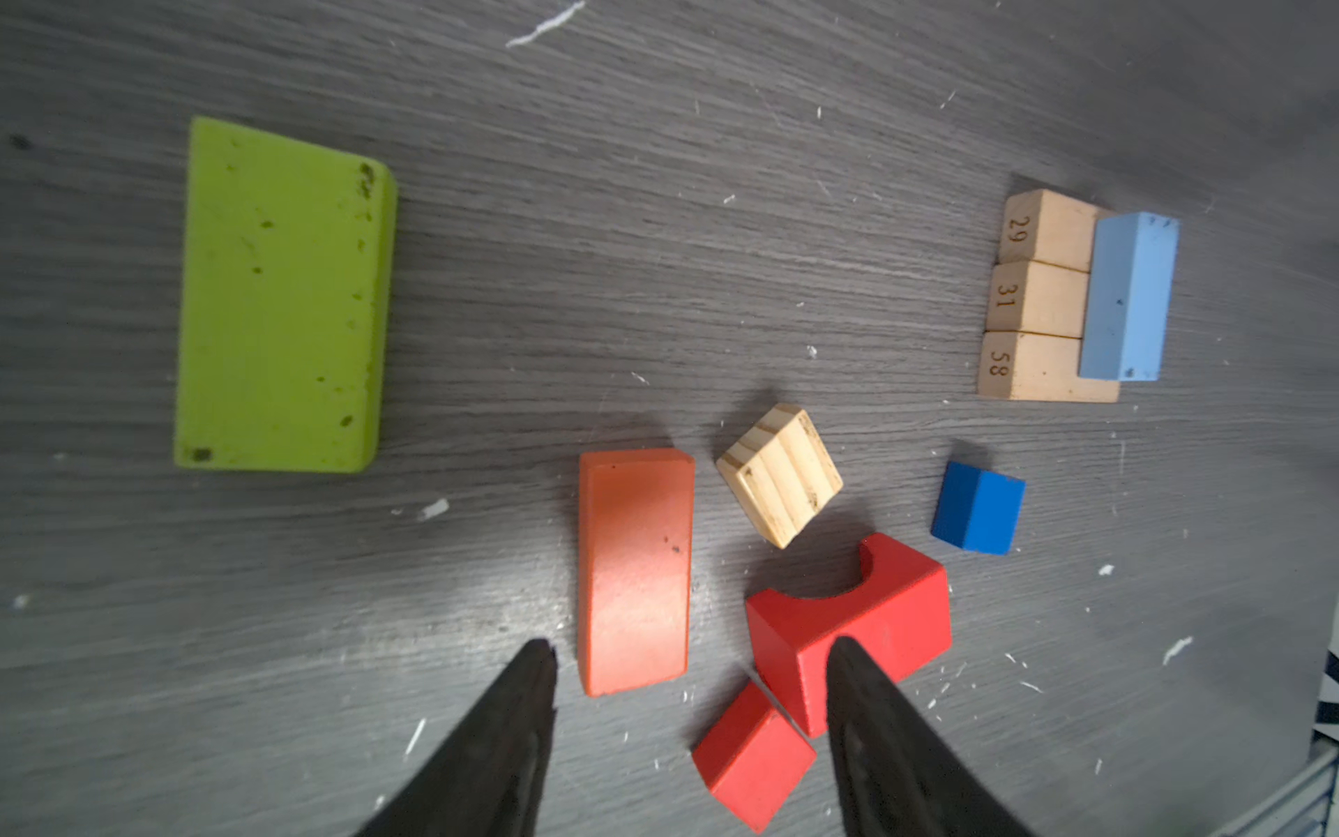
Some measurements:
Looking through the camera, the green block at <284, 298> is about 3.5in away.
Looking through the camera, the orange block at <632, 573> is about 4.8in away.
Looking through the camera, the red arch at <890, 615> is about 5.7in away.
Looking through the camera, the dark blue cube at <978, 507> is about 7.0in away.
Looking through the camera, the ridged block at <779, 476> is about 5.5in away.
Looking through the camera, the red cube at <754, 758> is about 5.8in away.
